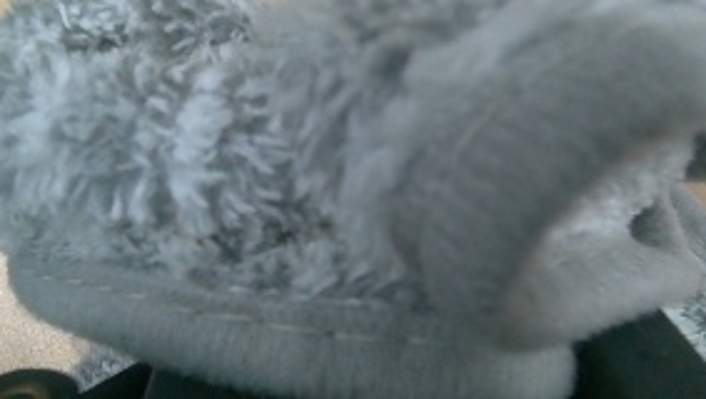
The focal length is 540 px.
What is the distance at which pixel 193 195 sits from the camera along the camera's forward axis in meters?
0.067

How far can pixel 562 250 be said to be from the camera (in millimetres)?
71

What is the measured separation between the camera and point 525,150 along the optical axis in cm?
6.3

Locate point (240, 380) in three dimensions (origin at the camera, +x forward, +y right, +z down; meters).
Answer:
(0.062, -0.013, 0.020)

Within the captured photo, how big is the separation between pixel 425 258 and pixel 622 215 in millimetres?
30

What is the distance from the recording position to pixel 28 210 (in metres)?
0.071

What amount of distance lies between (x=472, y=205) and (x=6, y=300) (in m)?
0.106

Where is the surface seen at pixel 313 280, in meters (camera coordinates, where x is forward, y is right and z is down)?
(0.066, -0.005, 0.010)

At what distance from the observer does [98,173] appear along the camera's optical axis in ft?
0.224

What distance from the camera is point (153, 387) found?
0.059 meters

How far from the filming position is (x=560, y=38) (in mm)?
65

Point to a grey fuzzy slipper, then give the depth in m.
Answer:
(355, 180), 0.066 m

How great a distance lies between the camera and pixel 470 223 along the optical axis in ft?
0.210

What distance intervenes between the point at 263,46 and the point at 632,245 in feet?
0.185

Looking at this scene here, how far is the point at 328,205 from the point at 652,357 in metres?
0.041
